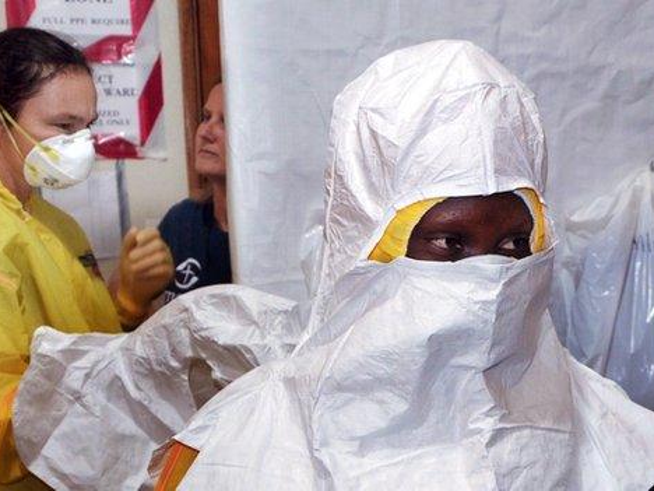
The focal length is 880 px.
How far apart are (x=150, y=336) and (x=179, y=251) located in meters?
0.58

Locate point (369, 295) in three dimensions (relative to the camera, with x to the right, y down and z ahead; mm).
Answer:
(45, 53, 927)

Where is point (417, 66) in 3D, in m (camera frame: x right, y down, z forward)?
(0.10, -0.20, 1.00)

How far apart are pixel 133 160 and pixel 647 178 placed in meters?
0.99

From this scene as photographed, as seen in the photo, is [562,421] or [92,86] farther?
[92,86]

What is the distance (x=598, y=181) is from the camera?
164cm

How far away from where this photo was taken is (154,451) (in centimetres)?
110

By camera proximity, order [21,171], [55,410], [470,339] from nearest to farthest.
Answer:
[470,339] < [55,410] < [21,171]

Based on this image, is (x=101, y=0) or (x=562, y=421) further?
(x=101, y=0)

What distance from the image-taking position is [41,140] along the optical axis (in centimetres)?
142

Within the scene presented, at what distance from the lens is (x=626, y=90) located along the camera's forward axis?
5.34ft

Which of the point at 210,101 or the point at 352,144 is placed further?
the point at 210,101

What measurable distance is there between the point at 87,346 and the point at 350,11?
2.17 feet

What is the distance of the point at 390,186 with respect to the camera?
946 millimetres

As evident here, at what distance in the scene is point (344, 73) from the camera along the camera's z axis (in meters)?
1.41

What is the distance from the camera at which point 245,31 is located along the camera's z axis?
4.33 ft

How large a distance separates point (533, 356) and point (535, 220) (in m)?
0.15

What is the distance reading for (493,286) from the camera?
86cm

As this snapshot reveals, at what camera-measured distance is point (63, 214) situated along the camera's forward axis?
1622 mm

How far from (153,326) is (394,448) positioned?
0.42m

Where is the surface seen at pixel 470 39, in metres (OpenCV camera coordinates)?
(0.24, -0.34, 1.48)

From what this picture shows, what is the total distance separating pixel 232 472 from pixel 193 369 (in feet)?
1.10

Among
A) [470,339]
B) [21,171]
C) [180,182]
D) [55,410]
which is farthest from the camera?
[180,182]
